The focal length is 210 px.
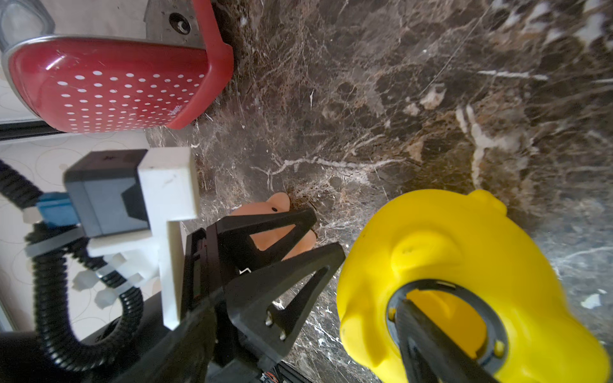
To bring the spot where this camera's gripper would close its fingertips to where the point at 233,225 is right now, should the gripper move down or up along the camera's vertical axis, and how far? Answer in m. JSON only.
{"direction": "up", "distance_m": 0.024}

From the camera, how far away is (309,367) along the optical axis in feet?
1.366

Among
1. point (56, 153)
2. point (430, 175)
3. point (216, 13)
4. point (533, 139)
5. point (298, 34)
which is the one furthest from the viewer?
point (56, 153)

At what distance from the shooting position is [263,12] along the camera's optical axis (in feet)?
0.741

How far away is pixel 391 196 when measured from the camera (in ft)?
0.630

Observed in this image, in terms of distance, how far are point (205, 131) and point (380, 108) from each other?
13.43 inches

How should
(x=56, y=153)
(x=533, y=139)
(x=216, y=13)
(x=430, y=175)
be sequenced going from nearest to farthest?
(x=533, y=139), (x=430, y=175), (x=216, y=13), (x=56, y=153)

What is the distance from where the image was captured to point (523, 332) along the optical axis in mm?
80

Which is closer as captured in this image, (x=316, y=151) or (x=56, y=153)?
(x=316, y=151)

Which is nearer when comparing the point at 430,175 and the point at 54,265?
the point at 54,265

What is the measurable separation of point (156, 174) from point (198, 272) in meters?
0.074

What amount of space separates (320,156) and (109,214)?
0.587 feet

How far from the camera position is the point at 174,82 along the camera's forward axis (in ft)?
0.820

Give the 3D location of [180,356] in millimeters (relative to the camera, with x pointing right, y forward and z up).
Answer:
(-41, 70, -50)

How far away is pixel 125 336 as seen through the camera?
0.413 feet

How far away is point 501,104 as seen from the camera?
12.7 centimetres

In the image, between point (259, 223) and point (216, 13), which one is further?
point (216, 13)

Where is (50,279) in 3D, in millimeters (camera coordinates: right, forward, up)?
(-112, 94, -37)

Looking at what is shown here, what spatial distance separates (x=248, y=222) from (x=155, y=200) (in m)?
0.084

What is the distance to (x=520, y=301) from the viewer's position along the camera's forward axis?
0.266 feet

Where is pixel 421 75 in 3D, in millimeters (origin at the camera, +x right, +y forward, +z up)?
(81, 149, 75)

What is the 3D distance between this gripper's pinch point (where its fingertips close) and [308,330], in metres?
0.326

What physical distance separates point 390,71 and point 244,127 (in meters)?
0.214

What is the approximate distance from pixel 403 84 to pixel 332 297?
0.254m

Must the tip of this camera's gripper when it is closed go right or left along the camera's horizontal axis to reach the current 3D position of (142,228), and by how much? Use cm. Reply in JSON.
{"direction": "left", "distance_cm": 7.7}

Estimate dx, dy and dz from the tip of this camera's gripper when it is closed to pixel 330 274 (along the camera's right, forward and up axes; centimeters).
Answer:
(1.8, 6.0, -0.6)

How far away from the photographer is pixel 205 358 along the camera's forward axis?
87 millimetres
